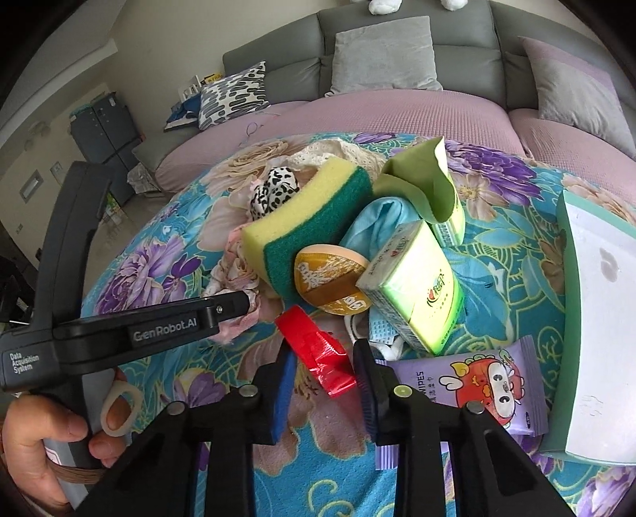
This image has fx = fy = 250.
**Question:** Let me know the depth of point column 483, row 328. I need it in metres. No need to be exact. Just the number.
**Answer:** 0.13

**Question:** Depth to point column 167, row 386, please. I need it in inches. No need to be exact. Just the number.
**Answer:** 6

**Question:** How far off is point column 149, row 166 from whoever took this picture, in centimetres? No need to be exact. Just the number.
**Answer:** 104

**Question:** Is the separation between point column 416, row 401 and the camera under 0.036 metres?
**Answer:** No.

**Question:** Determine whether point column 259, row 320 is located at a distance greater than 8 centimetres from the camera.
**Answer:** Yes.

